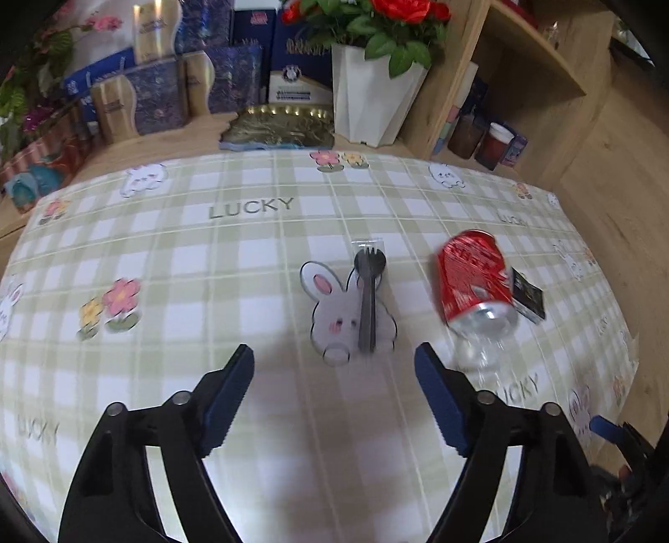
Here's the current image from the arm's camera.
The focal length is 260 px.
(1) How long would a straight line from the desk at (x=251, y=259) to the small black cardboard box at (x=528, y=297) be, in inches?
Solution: approx. 11.7 in
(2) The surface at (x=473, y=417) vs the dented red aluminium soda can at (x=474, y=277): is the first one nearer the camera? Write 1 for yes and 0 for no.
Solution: 1
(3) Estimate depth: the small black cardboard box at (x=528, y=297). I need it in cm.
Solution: approx. 23.1 cm
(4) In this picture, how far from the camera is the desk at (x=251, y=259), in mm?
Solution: approx. 220 mm
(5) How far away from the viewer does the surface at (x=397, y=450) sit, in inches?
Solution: approx. 5.9 in
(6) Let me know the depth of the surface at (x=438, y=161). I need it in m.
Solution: approx. 0.467 m
